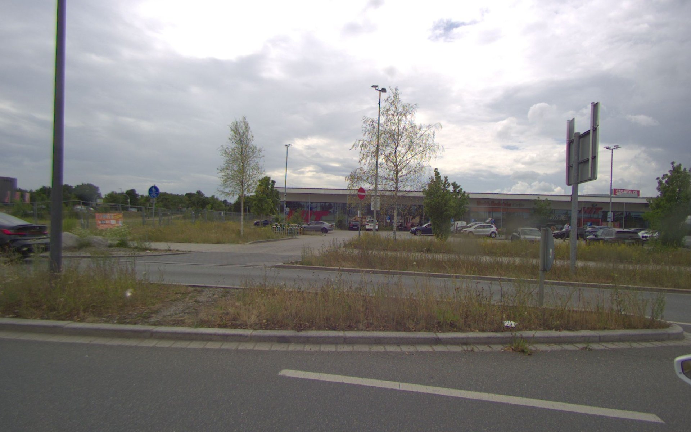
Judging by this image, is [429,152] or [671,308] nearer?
[671,308]

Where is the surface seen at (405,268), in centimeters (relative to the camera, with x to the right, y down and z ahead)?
(160, 134, 1000)

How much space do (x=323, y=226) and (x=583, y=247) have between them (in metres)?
30.5

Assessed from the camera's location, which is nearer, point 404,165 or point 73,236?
point 73,236

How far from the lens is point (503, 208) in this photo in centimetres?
6252

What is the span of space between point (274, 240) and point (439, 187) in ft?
36.8

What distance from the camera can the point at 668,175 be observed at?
20.1 meters

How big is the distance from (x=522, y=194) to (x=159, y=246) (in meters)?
56.9

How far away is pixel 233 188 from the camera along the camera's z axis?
66.9ft

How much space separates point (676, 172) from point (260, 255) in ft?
77.1

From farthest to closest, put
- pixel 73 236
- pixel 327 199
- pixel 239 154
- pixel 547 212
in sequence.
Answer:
pixel 327 199, pixel 547 212, pixel 239 154, pixel 73 236

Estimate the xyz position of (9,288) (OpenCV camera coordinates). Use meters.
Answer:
(-4.33, 0.85, 4.53)

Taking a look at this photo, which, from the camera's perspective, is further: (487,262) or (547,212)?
(547,212)

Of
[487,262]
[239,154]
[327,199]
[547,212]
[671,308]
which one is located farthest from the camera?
[327,199]

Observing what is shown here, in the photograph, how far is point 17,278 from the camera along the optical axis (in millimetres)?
5493

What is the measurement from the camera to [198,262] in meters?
10.7

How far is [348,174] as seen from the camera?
19.1 meters

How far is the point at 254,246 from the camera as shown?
15.1 meters

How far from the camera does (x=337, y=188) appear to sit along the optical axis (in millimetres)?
59585

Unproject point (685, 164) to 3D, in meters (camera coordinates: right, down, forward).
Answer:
(18.87, -2.93, 19.84)

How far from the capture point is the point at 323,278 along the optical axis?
822 cm

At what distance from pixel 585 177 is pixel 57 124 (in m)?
12.2

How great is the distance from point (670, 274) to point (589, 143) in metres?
3.84
